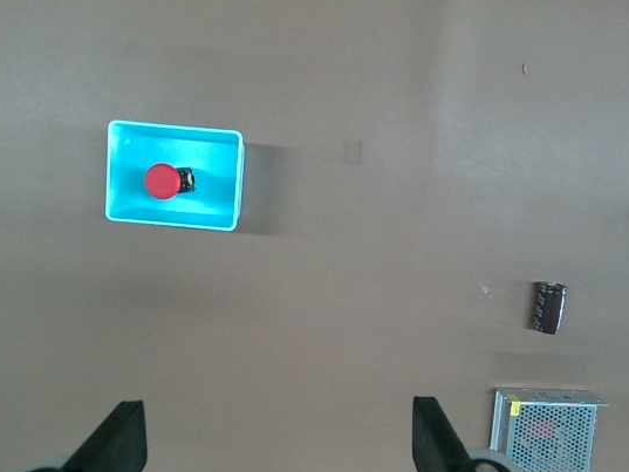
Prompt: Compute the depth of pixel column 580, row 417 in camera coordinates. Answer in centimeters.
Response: 57.7

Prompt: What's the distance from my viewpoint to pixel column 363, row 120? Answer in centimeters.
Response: 55.3

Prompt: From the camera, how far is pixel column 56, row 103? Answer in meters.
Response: 0.544

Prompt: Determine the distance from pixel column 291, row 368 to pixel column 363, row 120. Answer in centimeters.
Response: 32.9

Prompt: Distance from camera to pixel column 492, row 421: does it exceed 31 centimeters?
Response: yes

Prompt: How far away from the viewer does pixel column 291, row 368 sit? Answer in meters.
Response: 0.593

